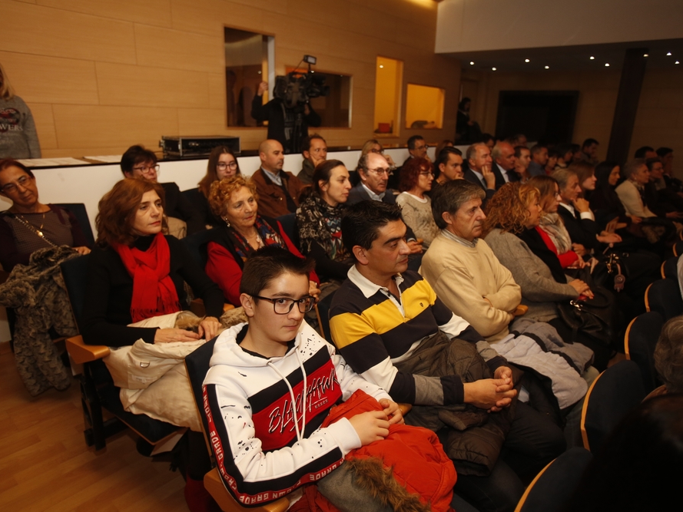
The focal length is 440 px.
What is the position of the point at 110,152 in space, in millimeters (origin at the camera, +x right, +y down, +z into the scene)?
(-2484, -1116, 4762)

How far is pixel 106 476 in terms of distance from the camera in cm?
208

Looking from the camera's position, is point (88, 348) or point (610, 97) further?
point (610, 97)

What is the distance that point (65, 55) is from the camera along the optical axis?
168 inches

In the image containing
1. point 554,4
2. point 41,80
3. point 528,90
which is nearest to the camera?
point 41,80

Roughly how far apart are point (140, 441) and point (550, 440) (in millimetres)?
1728

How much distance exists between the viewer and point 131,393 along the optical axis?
72.3 inches

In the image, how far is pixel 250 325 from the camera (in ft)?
4.43

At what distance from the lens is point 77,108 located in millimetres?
4438

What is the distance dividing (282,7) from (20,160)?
3990 millimetres

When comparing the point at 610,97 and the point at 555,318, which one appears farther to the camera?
the point at 610,97

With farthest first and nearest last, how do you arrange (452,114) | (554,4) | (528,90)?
(528,90), (452,114), (554,4)

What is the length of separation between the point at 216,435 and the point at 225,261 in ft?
4.54

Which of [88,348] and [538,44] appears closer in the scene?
[88,348]

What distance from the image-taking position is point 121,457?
221 centimetres

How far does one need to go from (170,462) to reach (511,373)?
1.64m

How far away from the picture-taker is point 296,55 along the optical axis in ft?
20.7

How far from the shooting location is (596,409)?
4.23ft

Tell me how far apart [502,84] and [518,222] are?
37.0 ft

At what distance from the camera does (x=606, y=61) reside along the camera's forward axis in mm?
8776

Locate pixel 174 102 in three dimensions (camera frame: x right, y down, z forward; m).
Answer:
(-1.96, -1.81, 5.18)

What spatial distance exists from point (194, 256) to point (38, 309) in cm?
89

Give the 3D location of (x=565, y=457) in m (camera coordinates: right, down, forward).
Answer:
(0.55, 0.50, 1.06)
